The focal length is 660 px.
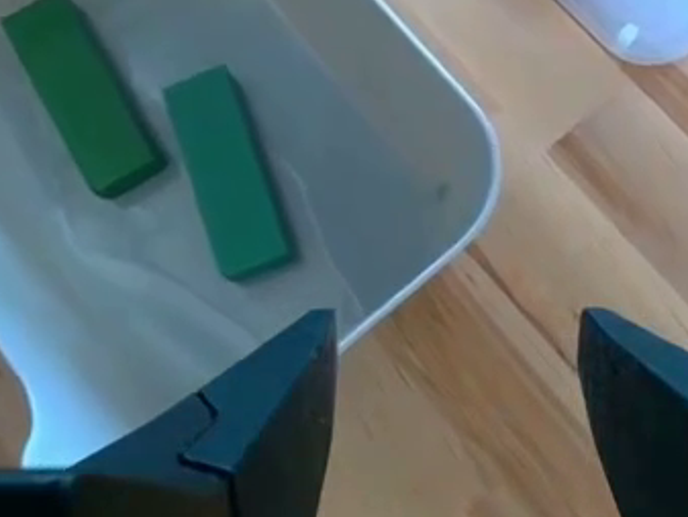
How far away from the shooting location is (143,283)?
252 mm

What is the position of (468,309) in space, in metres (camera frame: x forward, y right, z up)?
(0.234, 0.044, -0.018)

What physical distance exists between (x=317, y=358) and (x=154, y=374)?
0.174 m

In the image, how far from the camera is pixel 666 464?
0.252ft

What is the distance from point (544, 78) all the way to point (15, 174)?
203 millimetres

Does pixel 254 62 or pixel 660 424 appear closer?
pixel 660 424

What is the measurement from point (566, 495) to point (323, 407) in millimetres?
163

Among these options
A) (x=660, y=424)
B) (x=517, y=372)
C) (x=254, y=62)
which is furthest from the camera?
(x=254, y=62)

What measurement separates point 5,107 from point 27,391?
0.355ft

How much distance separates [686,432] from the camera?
0.235 ft

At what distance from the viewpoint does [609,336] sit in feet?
0.301

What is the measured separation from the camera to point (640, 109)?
0.771ft

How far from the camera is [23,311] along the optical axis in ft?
0.821

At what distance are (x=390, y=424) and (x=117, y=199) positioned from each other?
0.428ft

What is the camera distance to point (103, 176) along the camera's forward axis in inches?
9.41

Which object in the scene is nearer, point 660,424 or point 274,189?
point 660,424

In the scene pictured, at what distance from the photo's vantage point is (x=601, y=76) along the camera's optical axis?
0.238 m

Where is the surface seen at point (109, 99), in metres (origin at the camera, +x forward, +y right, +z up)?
(0.242, -0.083, 0.057)

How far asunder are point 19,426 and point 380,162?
0.527 ft

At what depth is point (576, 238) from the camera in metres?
0.232

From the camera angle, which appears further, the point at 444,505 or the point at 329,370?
the point at 444,505

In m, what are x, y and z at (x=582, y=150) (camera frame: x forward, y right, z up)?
(0.236, 0.088, 0.040)

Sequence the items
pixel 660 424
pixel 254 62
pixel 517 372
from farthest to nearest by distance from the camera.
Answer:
pixel 254 62 → pixel 517 372 → pixel 660 424
